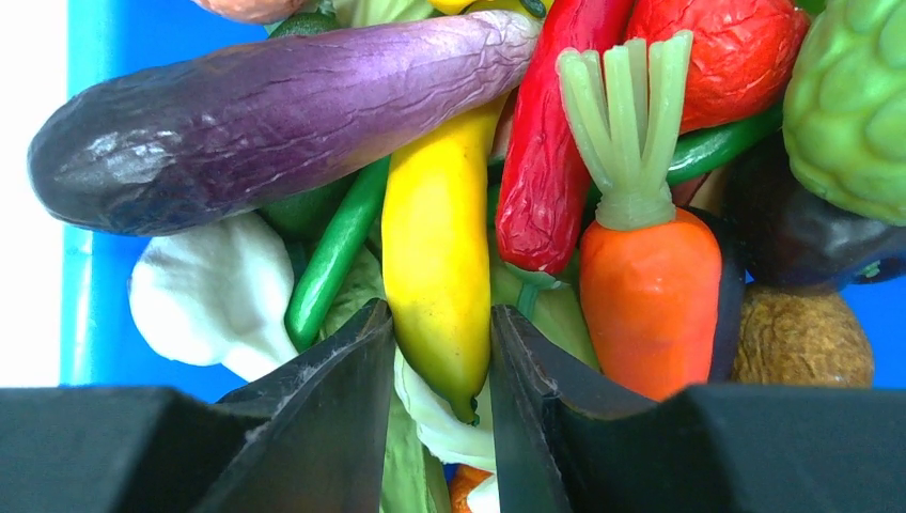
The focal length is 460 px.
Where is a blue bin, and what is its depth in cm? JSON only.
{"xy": [130, 34], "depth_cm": 14.6}
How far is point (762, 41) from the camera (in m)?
0.125
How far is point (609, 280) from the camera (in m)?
0.136
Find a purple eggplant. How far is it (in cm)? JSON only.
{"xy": [218, 133], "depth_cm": 10.1}
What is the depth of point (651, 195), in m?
0.130
